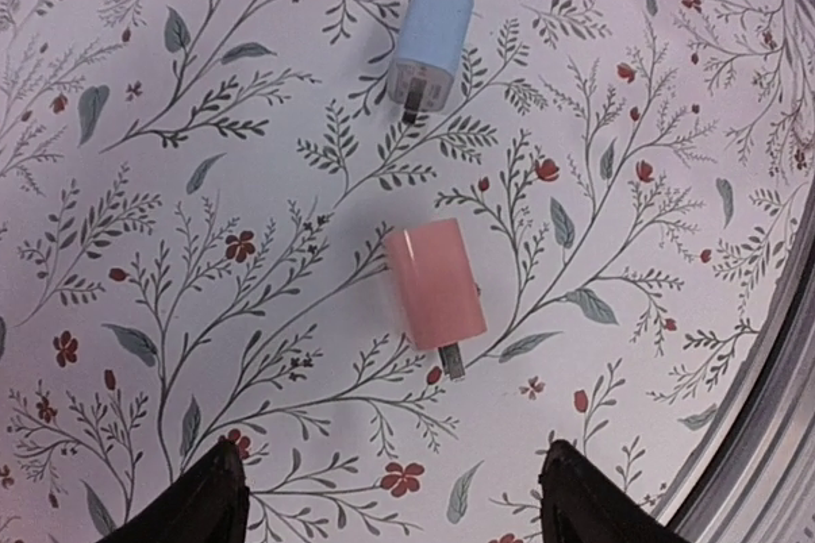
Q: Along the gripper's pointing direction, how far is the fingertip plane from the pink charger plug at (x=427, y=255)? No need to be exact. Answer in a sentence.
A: For the fingertips to be even with the pink charger plug at (x=427, y=255), the arm must advance 7cm.
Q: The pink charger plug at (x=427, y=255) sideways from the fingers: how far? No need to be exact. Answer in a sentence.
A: With respect to the gripper tips, the lateral displacement of the pink charger plug at (x=427, y=255) is 1cm to the right.
